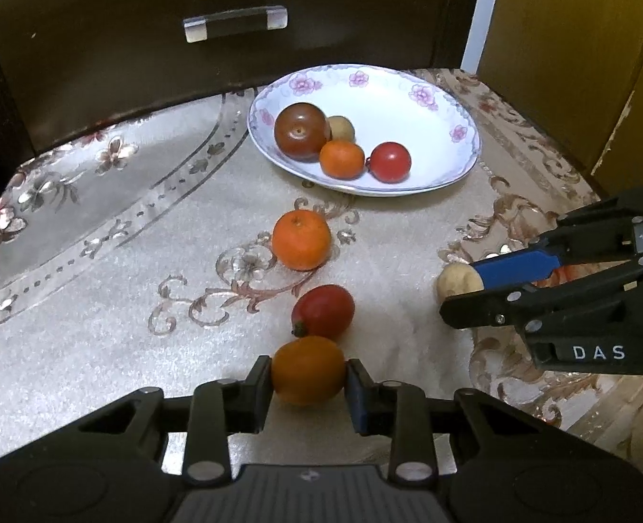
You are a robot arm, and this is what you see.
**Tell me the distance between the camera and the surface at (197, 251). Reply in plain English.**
Roughly 8.5 inches.

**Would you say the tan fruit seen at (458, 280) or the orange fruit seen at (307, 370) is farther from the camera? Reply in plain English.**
The tan fruit is further.

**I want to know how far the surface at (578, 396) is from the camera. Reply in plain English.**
Roughly 6.5 inches from the viewpoint.

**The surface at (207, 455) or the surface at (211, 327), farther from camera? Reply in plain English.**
The surface at (211, 327) is the more distant one.

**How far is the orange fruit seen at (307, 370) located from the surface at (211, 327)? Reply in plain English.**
I'd say 3.1 inches.

